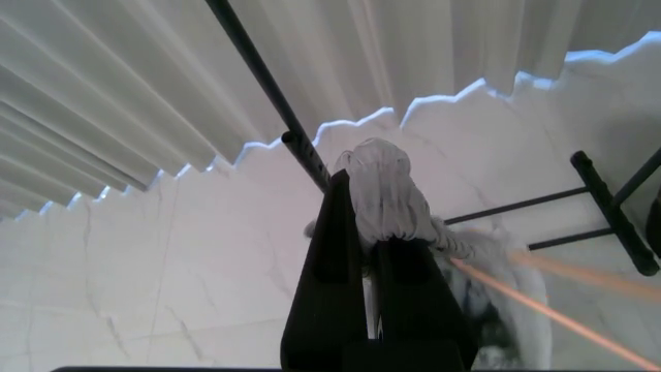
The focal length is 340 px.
[request] Between the spot at (163, 226) and the spot at (268, 55), which is at greater depth?
[reply] The spot at (163, 226)
[request] Need to know if the spot at (36, 332) is further from the camera than the spot at (642, 193).
[reply] Yes
[request] I'd like to know how much farther the spot at (163, 113) is than the spot at (639, 144) from where the camera is.
[reply] 262mm
[request] distance from camera to the spot at (636, 149)?
[reply] 1080mm
[request] dist the spot at (642, 193) to the spot at (163, 113)?
[reply] 1688mm
[request] Checking: how far is the spot at (268, 55) from the spot at (163, 226)?
[reply] 948mm
[request] how far is the spot at (639, 144) from the spot at (36, 332) in real life
[reply] 2478mm
